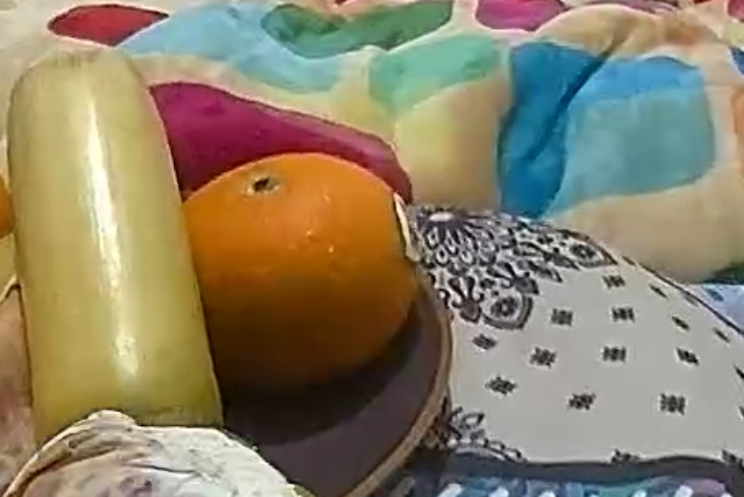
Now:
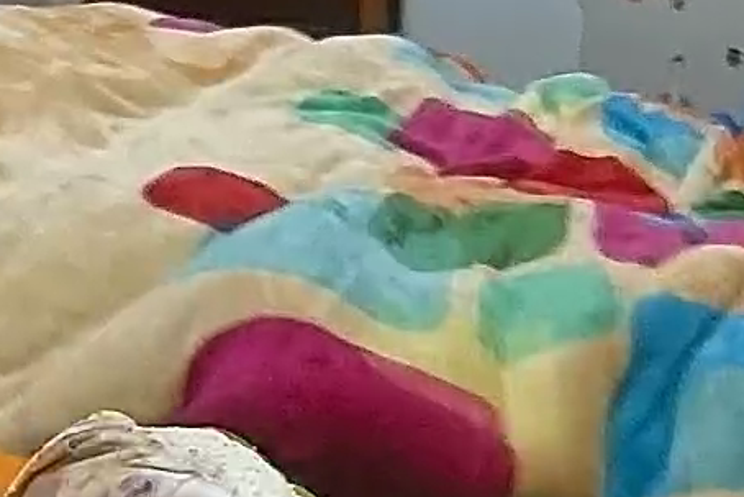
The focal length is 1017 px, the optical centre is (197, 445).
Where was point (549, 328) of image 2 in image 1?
[435, 80]
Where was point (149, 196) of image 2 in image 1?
[54, 27]
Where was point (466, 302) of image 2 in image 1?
[356, 72]
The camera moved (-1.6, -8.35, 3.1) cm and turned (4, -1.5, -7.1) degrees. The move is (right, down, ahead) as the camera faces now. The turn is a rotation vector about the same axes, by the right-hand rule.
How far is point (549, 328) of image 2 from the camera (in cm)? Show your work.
In image 1: (435, 80)
Lens distortion: too large to triangulate
Depth ≈ 49.1 cm
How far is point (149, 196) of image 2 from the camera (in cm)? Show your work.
In image 1: (54, 27)
Lens distortion: too large to triangulate
Depth ≈ 60.0 cm
